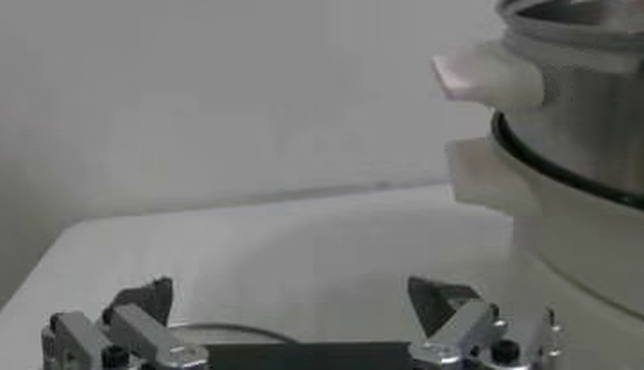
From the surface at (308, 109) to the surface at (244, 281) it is 0.21 m.
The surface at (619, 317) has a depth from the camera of 0.28 m.
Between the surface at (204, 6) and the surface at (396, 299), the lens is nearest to the surface at (396, 299).
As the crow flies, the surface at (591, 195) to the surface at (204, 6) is 0.43 m.
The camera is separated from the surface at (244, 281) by 0.51 m.
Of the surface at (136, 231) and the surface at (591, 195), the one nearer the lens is the surface at (591, 195).
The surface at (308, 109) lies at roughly 0.63 m from the camera.
